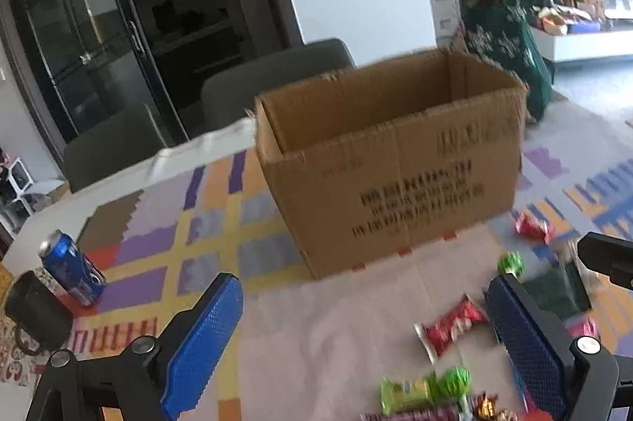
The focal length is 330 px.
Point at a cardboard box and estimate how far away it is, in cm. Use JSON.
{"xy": [382, 158], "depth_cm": 25.7}
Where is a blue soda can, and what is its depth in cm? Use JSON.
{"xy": [86, 292], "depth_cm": 33.0}
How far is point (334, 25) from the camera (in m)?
1.33
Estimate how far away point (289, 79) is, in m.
0.73
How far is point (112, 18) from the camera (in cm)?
113.4
